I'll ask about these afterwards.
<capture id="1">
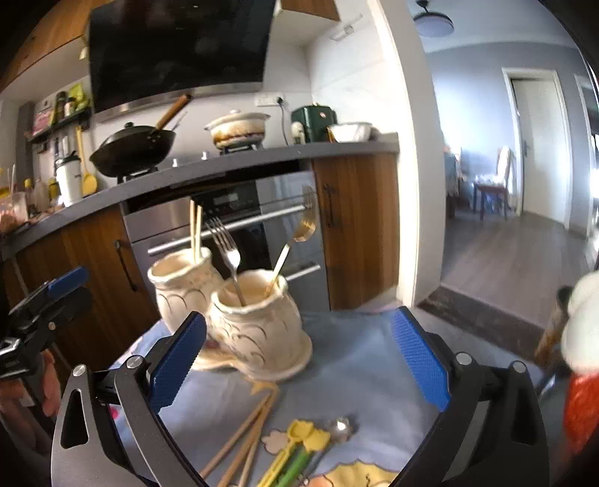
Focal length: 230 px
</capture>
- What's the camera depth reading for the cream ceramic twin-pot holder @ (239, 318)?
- 206 mm.
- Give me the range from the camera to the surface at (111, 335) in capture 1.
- 496 mm.
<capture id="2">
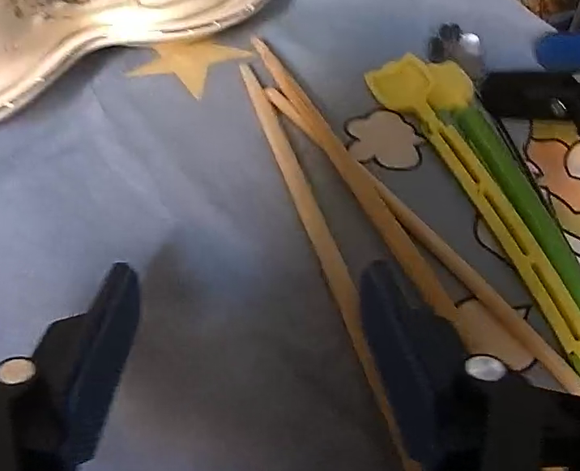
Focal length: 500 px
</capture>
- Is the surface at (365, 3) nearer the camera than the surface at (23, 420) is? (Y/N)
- N.
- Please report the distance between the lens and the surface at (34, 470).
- 61 mm.
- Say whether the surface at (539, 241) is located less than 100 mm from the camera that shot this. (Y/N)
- N.
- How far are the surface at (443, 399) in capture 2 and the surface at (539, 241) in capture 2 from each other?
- 92 mm.
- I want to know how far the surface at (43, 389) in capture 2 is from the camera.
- 72 mm.
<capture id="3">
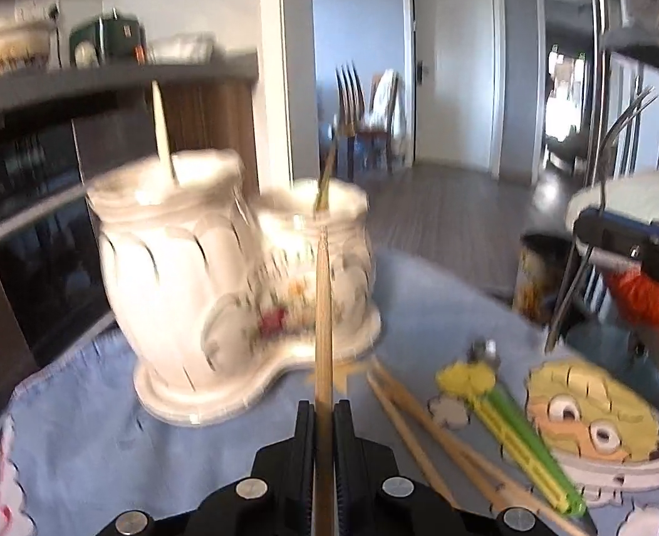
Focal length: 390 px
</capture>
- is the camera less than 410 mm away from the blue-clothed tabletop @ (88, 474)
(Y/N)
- Y.
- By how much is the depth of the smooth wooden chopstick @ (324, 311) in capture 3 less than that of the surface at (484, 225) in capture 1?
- 1777 mm.
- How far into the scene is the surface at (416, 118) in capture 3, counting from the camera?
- 3574 mm.
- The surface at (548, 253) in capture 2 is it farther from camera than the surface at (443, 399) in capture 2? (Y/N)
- Y.
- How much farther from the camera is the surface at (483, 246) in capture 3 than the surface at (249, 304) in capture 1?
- 1582 mm.
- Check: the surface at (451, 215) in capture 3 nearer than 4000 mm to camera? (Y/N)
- Y.
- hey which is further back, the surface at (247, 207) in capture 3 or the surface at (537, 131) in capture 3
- The surface at (537, 131) in capture 3.
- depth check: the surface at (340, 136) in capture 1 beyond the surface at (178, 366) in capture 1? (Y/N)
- Y.
